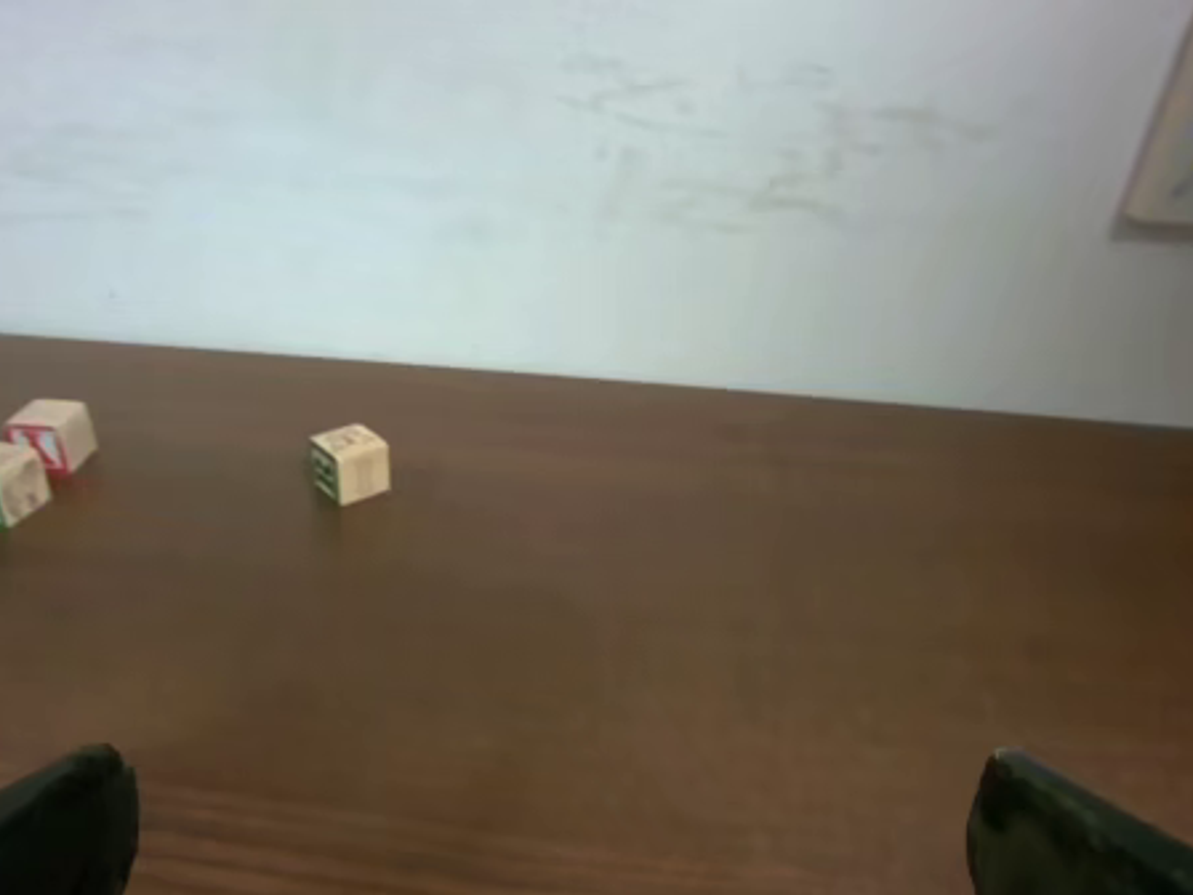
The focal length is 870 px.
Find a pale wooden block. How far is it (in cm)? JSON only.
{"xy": [347, 451], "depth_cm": 45.5}
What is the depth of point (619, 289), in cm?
60.3
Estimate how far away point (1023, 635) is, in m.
0.403
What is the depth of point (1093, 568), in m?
0.455
